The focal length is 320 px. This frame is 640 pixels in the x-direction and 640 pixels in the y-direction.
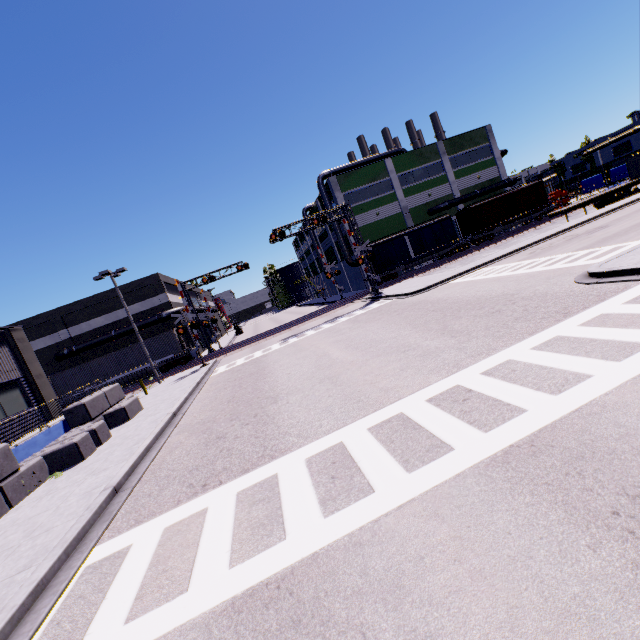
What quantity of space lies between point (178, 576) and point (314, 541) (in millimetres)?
2097

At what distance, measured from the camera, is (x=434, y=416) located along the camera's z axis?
609 cm

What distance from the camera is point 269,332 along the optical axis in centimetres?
3544

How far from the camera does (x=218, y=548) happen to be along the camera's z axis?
481 centimetres

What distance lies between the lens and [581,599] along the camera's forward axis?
258 cm

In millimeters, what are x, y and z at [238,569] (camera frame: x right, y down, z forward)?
(-1084, 3320, 4258)

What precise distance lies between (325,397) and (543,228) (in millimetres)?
36150

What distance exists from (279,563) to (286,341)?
2067 centimetres

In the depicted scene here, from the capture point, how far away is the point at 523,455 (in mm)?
4297

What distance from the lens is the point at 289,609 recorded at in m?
3.44

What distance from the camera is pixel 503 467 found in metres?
4.23

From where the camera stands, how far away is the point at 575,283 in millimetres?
10883

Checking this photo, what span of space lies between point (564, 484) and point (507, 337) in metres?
5.54

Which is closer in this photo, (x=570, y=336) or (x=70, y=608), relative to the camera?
(x=70, y=608)

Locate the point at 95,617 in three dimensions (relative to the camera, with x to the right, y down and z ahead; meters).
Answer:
(-3.09, 4.09, 4.40)

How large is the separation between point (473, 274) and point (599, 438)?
1926 centimetres

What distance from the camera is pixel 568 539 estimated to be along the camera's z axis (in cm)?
306

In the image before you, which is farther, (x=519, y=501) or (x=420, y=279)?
(x=420, y=279)

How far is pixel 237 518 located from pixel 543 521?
14.4ft

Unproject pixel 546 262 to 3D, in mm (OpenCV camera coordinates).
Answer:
(11436, -2903, 16156)

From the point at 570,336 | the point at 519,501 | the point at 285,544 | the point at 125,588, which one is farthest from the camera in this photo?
the point at 570,336

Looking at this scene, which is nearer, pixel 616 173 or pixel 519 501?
pixel 519 501

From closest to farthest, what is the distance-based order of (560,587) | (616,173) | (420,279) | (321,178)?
(560,587) → (420,279) → (321,178) → (616,173)
